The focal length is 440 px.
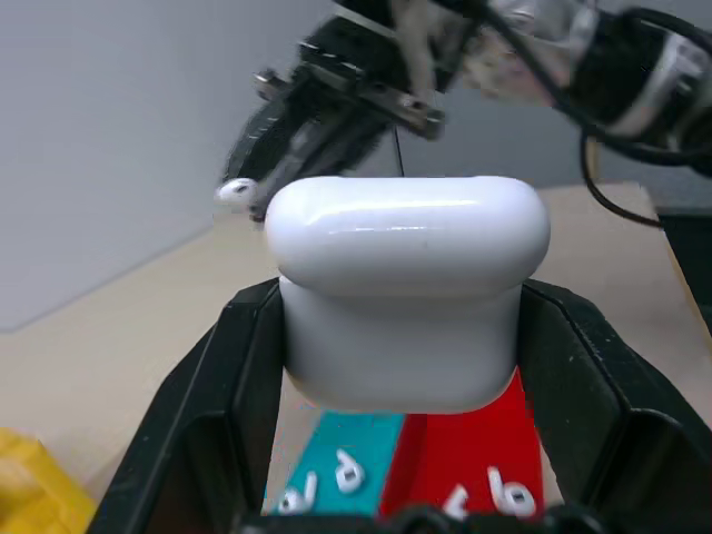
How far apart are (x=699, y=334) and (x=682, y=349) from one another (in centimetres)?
2.5

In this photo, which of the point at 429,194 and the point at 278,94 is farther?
the point at 278,94

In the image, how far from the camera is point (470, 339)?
0.282 ft

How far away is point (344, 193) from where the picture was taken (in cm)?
7.5

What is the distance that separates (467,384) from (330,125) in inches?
5.37

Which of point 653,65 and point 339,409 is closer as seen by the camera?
point 339,409

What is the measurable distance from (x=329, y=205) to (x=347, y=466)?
21.4cm

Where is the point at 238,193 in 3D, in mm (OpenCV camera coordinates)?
(-42, -28, 158)

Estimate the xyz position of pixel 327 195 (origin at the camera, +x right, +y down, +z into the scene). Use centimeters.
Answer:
(-0.5, -1.3, 7.5)

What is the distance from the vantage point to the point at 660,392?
0.061 meters

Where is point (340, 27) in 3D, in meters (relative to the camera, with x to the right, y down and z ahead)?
(-0.006, -0.102, 0.183)

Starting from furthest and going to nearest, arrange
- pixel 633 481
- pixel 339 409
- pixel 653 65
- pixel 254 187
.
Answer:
pixel 653 65, pixel 254 187, pixel 339 409, pixel 633 481

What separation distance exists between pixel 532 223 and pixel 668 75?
0.230 metres

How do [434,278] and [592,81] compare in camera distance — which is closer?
[434,278]

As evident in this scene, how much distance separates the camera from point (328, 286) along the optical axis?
76mm

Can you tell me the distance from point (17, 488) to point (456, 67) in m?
0.329

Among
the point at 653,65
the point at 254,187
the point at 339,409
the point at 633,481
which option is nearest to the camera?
the point at 633,481

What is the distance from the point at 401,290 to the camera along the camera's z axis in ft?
0.252

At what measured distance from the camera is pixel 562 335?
74mm

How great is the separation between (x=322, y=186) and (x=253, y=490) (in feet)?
0.166

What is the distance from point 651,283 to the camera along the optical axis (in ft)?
1.232

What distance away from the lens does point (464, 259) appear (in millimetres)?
72

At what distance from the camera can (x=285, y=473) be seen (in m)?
0.262
